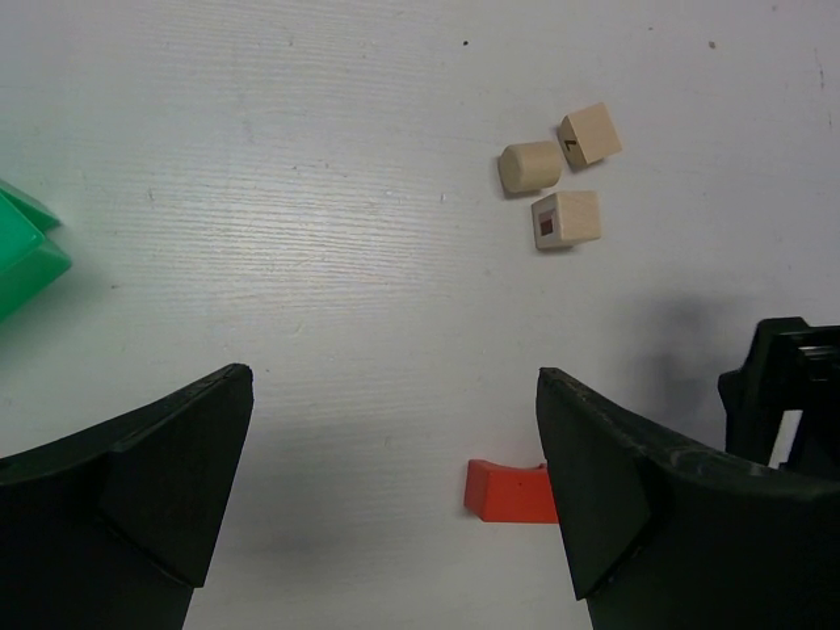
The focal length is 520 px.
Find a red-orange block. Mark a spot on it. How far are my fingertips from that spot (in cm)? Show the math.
Where the fingertips would meet: pixel (391, 378), depth ≈ 14.9 cm
Red-orange block: pixel (503, 492), depth ≈ 29.6 cm
Ahead = object depth - fingertip depth = 29.6 - 14.9 = 14.7 cm
Right of the fingertips ≈ 5.9 cm
Down from the fingertips ≈ 8.3 cm
Total distance = √(ahead² + right² + down²) = √(14.7² + 5.9² + 8.3²) = 17.9 cm
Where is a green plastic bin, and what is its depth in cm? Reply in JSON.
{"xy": [47, 259], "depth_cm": 23.3}
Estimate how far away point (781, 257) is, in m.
0.397
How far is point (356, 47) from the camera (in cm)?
30.8
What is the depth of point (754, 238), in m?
0.390
